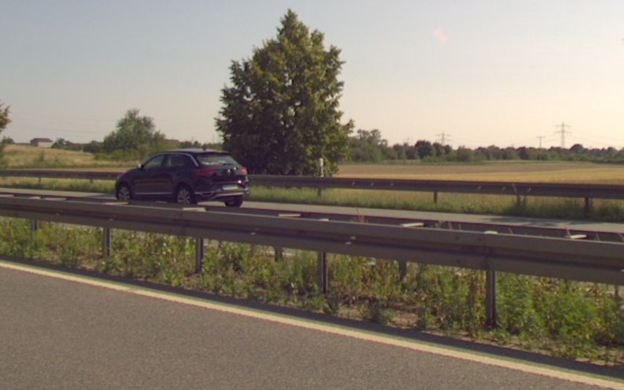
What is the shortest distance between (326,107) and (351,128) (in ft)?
6.40

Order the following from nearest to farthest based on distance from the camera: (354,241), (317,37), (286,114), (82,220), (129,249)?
(354,241) < (82,220) < (129,249) < (286,114) < (317,37)

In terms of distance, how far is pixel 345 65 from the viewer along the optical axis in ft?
97.8

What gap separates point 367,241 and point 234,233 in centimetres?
182

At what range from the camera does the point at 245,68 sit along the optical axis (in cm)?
3011

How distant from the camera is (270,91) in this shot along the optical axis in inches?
1244

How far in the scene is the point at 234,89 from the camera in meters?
29.8

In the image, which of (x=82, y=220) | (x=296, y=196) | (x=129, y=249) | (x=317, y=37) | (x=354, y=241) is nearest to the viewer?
(x=354, y=241)

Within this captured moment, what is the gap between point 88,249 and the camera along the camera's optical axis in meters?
11.7

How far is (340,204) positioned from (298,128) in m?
8.26

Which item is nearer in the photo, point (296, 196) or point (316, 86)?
point (296, 196)

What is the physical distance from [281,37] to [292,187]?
13.0m

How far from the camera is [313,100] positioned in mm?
27974

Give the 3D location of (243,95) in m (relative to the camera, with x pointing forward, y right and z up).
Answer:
(29.72, -2.56, 3.66)

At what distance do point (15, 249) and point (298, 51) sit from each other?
1823 cm

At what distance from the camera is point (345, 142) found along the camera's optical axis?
29854 millimetres

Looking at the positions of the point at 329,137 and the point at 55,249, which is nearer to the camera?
the point at 55,249

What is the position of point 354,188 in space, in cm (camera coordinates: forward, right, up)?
(2170, 118, 20)

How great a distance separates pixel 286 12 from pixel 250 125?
16.3ft

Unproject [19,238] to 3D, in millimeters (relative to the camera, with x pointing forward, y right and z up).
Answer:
(13007, -4752, -677)

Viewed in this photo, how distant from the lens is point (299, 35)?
3018 cm

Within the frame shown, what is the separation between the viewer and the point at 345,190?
2195 centimetres
